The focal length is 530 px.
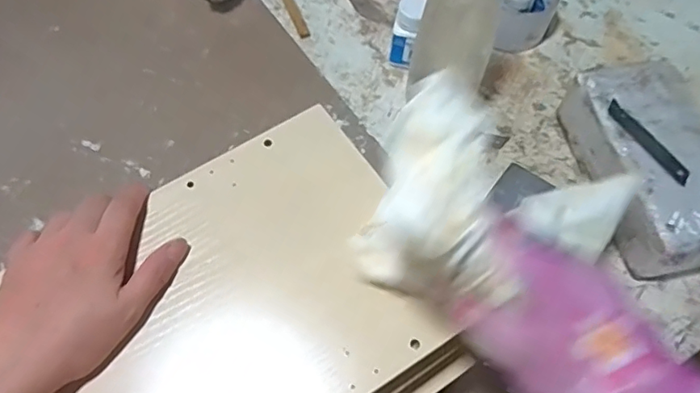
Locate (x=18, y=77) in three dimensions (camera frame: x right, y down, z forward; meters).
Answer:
(-0.364, -0.129, 0.569)

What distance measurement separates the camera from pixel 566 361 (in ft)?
0.785

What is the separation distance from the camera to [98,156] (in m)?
0.549

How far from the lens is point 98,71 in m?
0.584

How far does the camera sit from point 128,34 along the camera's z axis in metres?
0.618

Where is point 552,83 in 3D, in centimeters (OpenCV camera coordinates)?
(23.1, -12.7, 63.4)

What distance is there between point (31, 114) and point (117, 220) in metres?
0.311

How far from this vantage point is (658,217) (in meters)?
0.477

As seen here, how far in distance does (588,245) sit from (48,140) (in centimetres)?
52.9

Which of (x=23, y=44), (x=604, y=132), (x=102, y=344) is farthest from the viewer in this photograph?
(x=23, y=44)

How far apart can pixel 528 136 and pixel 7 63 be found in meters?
0.580

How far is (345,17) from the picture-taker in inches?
26.52

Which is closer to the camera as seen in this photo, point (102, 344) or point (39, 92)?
point (102, 344)

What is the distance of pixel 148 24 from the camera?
62.7cm

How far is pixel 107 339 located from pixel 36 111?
0.369m

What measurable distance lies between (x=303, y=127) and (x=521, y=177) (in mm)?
250

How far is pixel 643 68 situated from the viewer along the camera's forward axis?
1.846 feet

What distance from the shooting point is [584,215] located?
41.9 centimetres

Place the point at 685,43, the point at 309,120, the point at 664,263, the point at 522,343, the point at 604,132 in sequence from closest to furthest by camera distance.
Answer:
the point at 522,343, the point at 309,120, the point at 664,263, the point at 604,132, the point at 685,43

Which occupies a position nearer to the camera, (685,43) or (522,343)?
(522,343)

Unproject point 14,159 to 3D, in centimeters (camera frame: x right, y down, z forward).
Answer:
(-35.1, -3.8, 53.5)

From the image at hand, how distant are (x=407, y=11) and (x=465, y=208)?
36.7 centimetres

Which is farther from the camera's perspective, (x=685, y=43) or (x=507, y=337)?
(x=685, y=43)
